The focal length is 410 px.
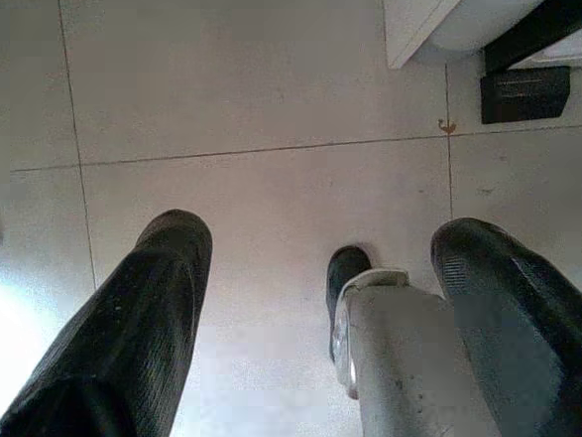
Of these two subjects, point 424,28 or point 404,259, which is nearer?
point 424,28

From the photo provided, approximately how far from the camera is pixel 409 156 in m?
0.614

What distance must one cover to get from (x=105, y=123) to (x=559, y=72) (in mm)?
673

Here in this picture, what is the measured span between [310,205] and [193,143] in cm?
20.4

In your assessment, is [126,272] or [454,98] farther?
[454,98]

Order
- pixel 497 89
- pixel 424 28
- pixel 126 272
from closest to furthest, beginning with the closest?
pixel 126 272
pixel 424 28
pixel 497 89

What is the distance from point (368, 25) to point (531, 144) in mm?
308

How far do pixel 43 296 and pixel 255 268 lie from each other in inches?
13.90

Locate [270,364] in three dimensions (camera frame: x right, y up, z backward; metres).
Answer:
(-0.033, -0.236, -0.654)

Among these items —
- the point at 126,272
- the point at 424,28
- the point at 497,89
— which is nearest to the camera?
the point at 126,272

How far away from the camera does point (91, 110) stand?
626 mm

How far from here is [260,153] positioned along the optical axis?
621 mm

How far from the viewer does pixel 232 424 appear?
2.191ft

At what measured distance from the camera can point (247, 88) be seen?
61.0 cm

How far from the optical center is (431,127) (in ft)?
1.994

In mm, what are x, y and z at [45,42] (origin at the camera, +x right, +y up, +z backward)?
(-374, 268, -616)

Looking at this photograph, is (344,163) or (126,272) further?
(344,163)

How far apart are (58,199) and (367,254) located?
0.497m

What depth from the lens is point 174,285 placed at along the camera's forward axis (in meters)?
0.072

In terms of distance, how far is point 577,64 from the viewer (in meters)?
0.559

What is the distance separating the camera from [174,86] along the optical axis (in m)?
0.615

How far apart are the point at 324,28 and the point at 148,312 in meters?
0.614

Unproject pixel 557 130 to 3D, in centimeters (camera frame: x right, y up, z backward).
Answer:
(40.8, 13.4, -60.4)
